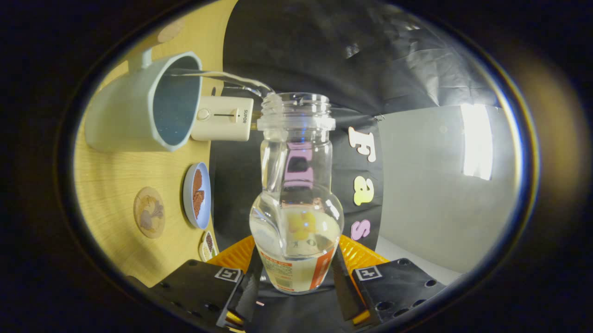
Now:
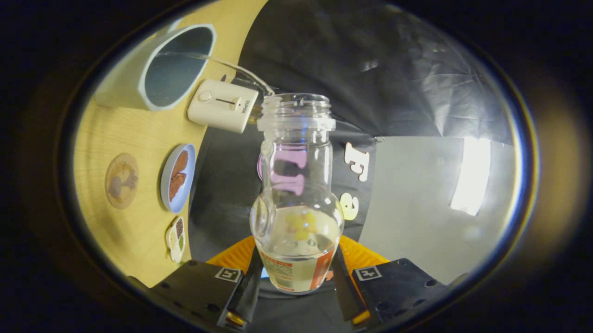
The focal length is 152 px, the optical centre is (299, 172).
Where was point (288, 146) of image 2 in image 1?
moved
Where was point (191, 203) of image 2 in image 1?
[213, 216]
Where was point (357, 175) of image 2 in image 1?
[366, 156]
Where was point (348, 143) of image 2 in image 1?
[350, 127]
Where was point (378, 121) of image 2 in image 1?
[374, 101]
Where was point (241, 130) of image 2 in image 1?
[246, 139]
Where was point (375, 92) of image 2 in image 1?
[364, 75]
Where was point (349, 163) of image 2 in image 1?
[355, 146]
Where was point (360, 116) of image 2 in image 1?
[355, 100]
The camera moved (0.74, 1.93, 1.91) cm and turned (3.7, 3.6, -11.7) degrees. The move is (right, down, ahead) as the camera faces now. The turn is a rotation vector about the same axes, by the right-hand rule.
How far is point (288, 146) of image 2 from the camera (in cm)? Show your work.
In image 1: it moved, so can't triangulate
Estimated depth ≈ 7.7 cm
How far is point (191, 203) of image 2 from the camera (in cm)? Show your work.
In image 1: (213, 216)
Lens distortion: too large to triangulate
Estimated depth ≈ 64.5 cm
